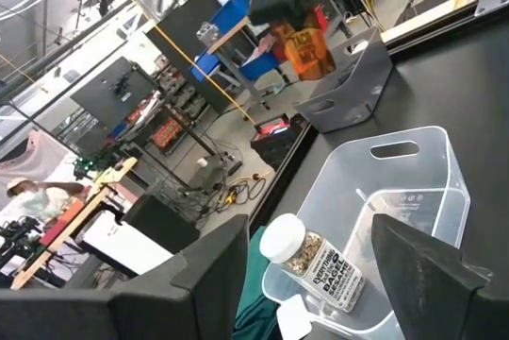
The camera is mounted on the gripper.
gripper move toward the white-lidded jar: left 0.1 centimeters / down 9.5 centimeters / forward 13.0 centimeters
